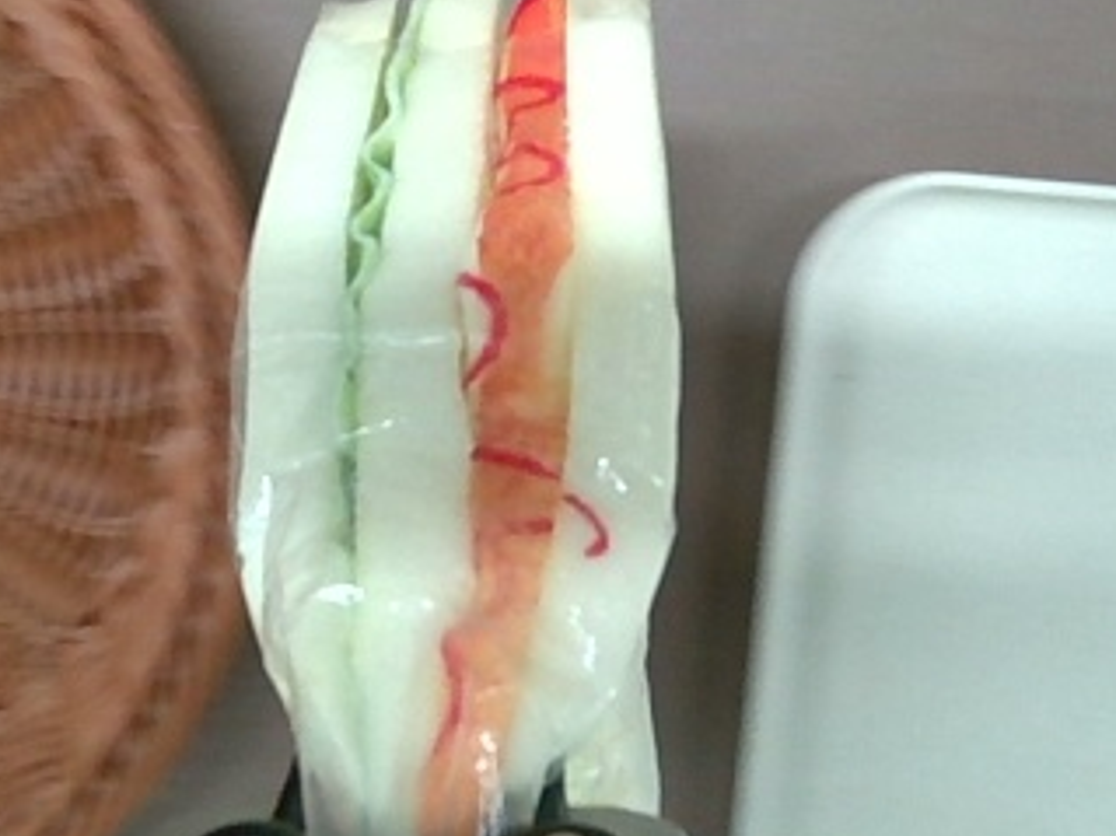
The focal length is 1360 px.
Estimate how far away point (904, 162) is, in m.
0.328
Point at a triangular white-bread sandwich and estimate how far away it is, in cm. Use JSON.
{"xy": [456, 383], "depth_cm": 15.0}
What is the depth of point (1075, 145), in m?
0.324
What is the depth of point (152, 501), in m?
0.328
